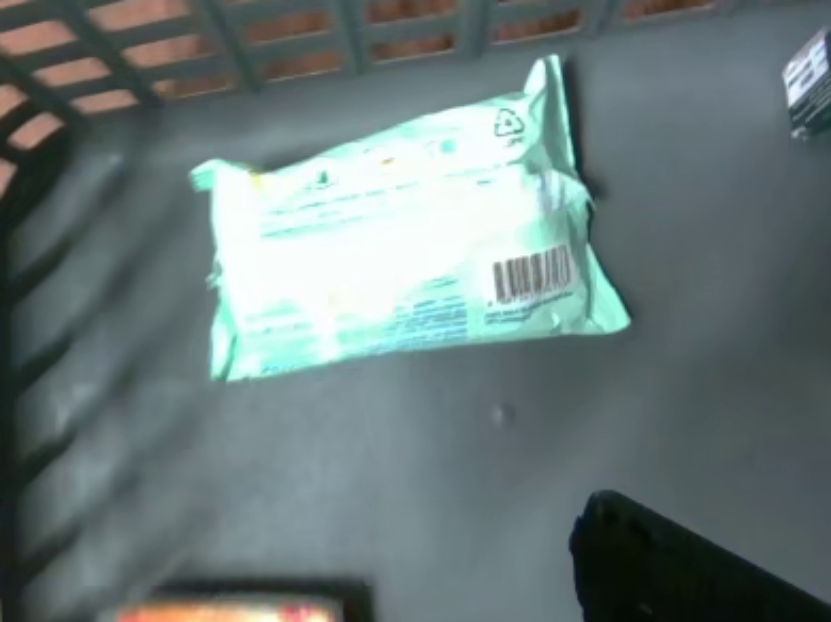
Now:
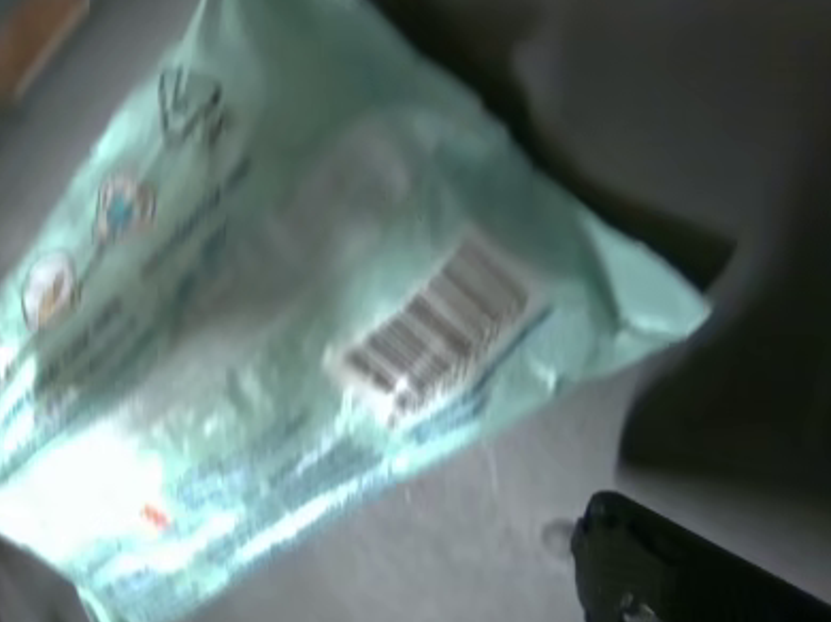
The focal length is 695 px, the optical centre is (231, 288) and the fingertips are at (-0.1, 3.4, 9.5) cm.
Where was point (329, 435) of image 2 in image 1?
[457, 297]
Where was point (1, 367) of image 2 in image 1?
[330, 181]
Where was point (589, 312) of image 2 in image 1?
[583, 303]
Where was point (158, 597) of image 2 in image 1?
[292, 348]
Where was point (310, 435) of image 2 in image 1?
[448, 292]
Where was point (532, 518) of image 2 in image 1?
[499, 394]
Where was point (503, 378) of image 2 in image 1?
[541, 310]
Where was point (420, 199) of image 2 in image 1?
[557, 217]
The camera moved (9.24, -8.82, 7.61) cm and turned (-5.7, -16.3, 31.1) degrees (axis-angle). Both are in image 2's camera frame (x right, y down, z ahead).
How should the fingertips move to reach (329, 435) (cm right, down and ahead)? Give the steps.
Match in image 1: (457, 297)
Lens distortion: small
Without the rotation = (457, 297) rotated by (5.7, 16.3, -31.1) degrees = (645, 31)
Shift in y = 31 - 435 = -404 px
Pixels from centre = 31 - 288 = -257 px
Depth = (focal length × move down - pixels from centre × move ahead) / shift = (695 × (-8.82) - (-257) × 7.61) / (-404) = (-6129.9 - (-1955.77)) / (-404) = -4174.13 / (-404) = 10.3 cm
Right of the camera = (x - centre x) × depth / focal length = (329 - 231) × 10.3 / 695 = 1.5 cm
Down from the camera = (y - centre y) × depth / focal length = (435 - 288) × 10.3 / 695 = 2.2 cm
Offset = (right, down, depth) - fingertips = (1.5, 2.2, 10.3) - (-0.1, 3.4, 9.5) = (1.6, -1.2, 0.8) cm
Would closing now pinch that exact spot? maybe
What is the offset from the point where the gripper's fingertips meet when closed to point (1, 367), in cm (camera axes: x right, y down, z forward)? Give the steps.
Match in image 1: (330, 181)
Lens distortion: small
Without the rotation = (330, 181) rotated by (5.7, 16.3, -31.1) degrees = (442, 6)
Shift in x = 442 - 1 = 441 px
Pixels from centre = 442 - 231 = 211 px
Depth = (focal length × move right - pixels from centre × move ahead) / shift = (695 × 9.24 - 211 × 7.61) / 441 = (6421.8 - 1605.71) / 441 = 4816.09 / 441 = 10.9 cm
Right of the camera = (x - centre x) × depth / focal length = (1 - 231) × 10.9 / 695 = -3.6 cm
Down from the camera = (y - centre y) × depth / focal length = (367 - 288) × 10.9 / 695 = 1.2 cm
Offset = (right, down, depth) - fingertips = (-3.6, 1.2, 10.9) - (-0.1, 3.4, 9.5) = (-3.5, -2.2, 1.4) cm
Would closing now pinch that exact spot? no
